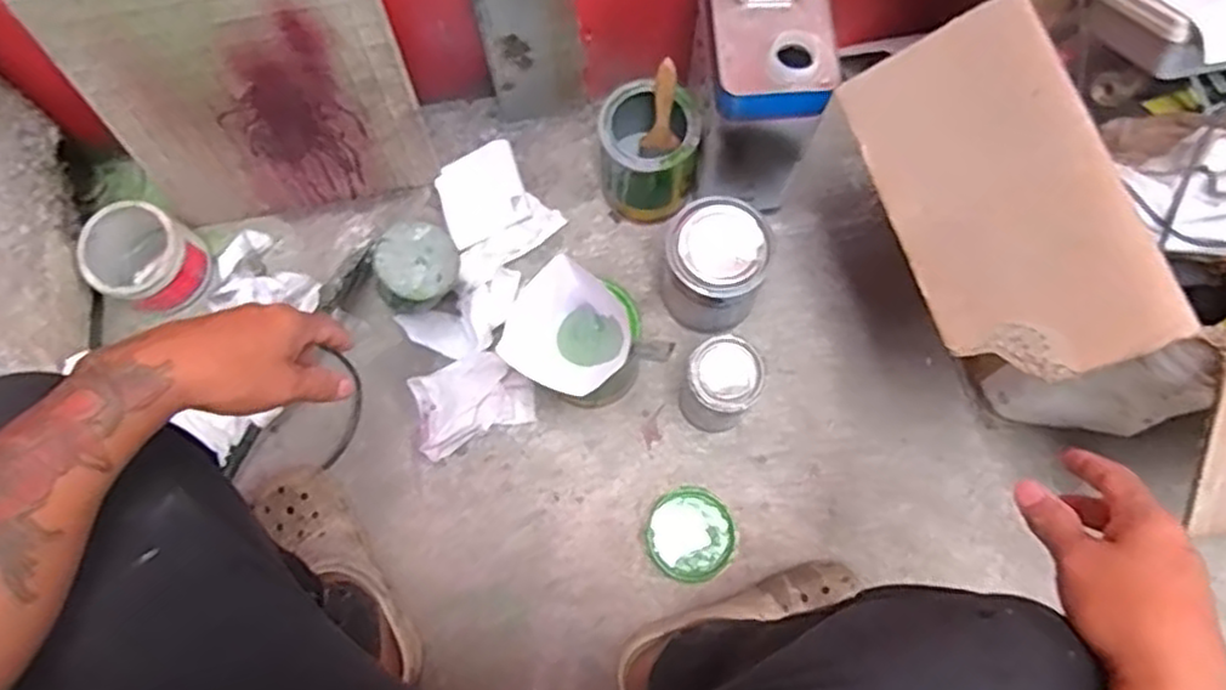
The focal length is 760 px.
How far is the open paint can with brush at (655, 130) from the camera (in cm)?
82.6
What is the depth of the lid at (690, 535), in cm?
80.0
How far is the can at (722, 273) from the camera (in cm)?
79.9
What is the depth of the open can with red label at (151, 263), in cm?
83.9
